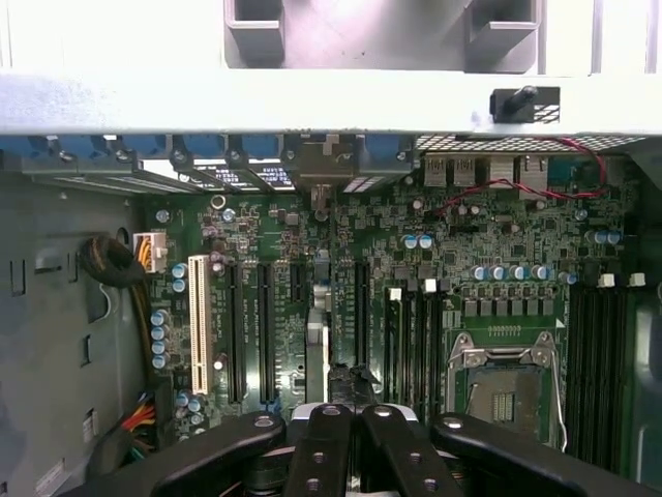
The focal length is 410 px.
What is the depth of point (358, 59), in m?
0.270
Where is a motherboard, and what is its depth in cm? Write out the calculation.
Pixel: (421, 284)
Edge pixels: (151, 294), (569, 304)
Size in the image = √((569 - 151)² + (304 - 294)²) = 418 px
Actual size ≈ 27.4 cm
Distance = focal length · actual size / size in the image = 410 · 27.4 / 418 = 26.9 cm
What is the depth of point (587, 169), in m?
0.259
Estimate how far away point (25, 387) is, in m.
0.160
